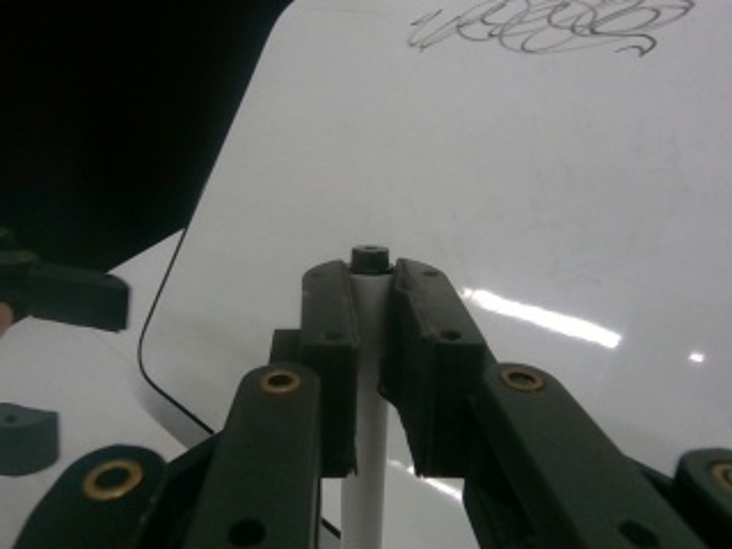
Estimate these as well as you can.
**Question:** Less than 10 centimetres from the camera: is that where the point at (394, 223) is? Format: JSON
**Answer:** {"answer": false}

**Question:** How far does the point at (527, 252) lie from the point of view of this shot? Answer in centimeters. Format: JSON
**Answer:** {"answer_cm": 21.5}

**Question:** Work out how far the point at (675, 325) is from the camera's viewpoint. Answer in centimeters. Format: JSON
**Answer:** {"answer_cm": 18.0}

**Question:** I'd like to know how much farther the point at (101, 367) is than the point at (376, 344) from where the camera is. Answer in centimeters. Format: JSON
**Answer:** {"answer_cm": 29.3}

